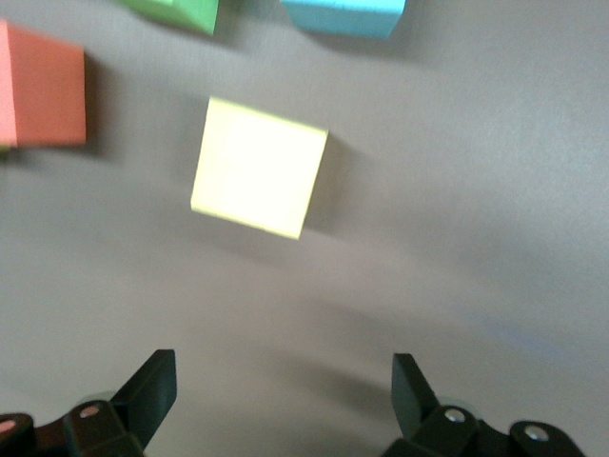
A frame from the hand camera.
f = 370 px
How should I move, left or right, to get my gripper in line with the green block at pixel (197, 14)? left
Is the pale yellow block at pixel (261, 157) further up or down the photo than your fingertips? up
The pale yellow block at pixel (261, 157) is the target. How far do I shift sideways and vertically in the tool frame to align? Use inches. 0.6 in to the left, then 3.9 in up
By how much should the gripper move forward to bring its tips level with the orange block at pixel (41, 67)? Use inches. 2.6 in
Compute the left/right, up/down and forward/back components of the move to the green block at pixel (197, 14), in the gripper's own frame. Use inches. 2.0 in to the left, then 7.1 in up, then 2.3 in forward
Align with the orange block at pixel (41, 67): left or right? left
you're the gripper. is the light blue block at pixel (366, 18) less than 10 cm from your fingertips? no
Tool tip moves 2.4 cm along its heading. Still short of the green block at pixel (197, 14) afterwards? yes
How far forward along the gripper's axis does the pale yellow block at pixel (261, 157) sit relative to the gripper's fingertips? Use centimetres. 4.1 cm
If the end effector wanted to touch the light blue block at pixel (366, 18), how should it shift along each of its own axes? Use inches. 1.6 in to the right, then 6.7 in up, then 1.5 in forward
